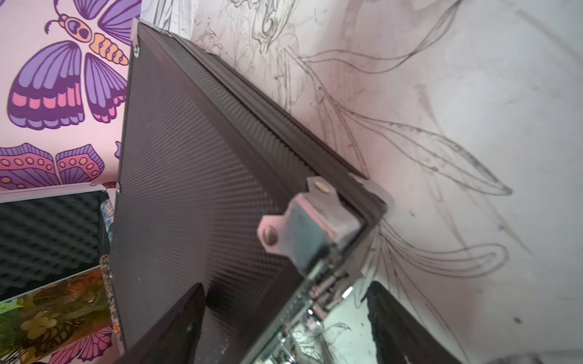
the silver latch located at x=316, y=225 relative offset (hand frame) = 0.8 cm right, 5.2 cm up, 1.8 cm back.
